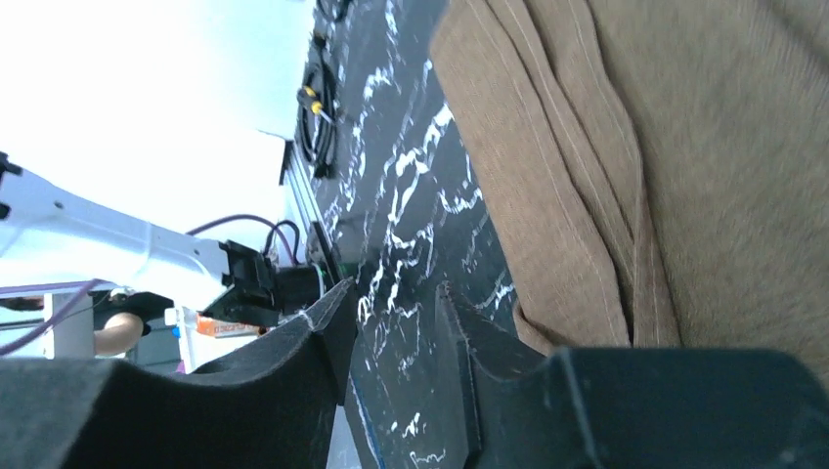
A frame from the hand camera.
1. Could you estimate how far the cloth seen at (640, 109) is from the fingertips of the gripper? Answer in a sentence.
The cloth seen at (640, 109) lies roughly 4.8 inches from the fingertips.
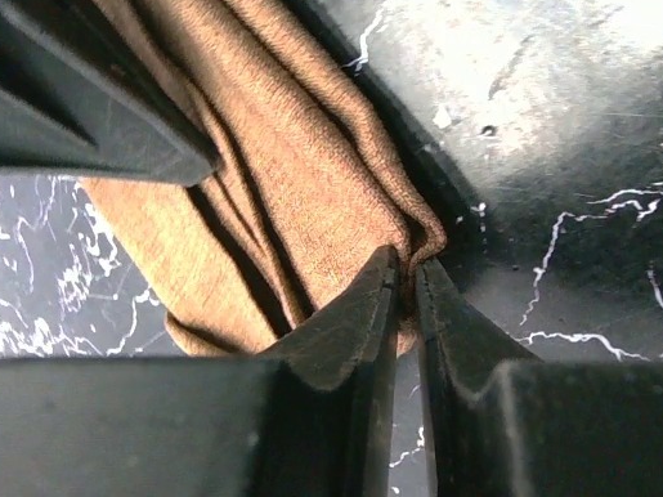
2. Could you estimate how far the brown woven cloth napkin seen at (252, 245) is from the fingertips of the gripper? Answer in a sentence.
The brown woven cloth napkin seen at (252, 245) lies roughly 2.8 inches from the fingertips.
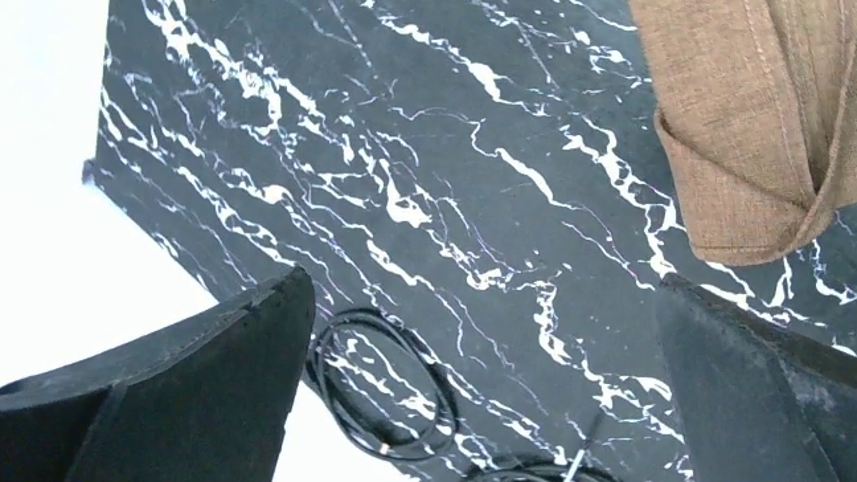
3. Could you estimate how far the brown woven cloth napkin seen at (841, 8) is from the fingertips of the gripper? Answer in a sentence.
The brown woven cloth napkin seen at (841, 8) lies roughly 8.5 inches from the fingertips.
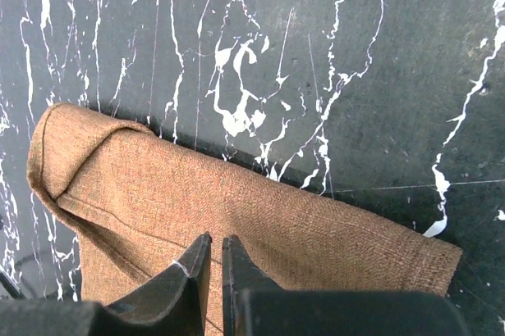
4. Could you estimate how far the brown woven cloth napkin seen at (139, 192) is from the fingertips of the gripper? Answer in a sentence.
The brown woven cloth napkin seen at (139, 192) lies roughly 2.9 inches from the fingertips.
